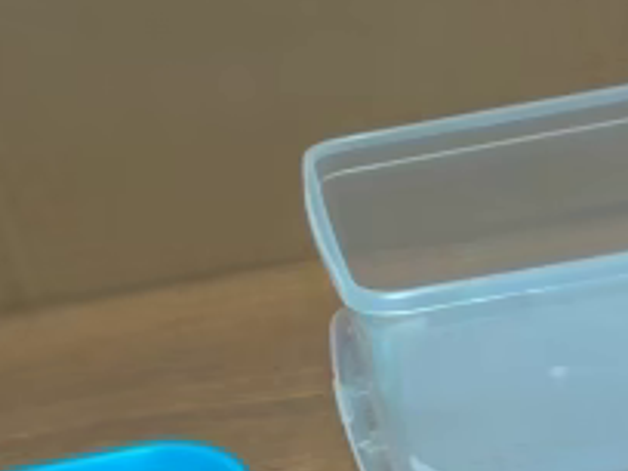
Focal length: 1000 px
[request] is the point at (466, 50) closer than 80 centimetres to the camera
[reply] Yep.
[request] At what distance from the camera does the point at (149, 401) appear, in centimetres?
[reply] It's about 50.5 centimetres away.
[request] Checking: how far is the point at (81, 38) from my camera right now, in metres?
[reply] The camera is 0.573 metres from the point at (81, 38).
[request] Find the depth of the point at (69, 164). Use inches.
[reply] Roughly 23.7 inches.
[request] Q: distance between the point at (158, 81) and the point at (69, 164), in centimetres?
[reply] Around 7.5 centimetres.
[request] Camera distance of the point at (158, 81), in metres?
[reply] It's roughly 0.587 metres from the lens.
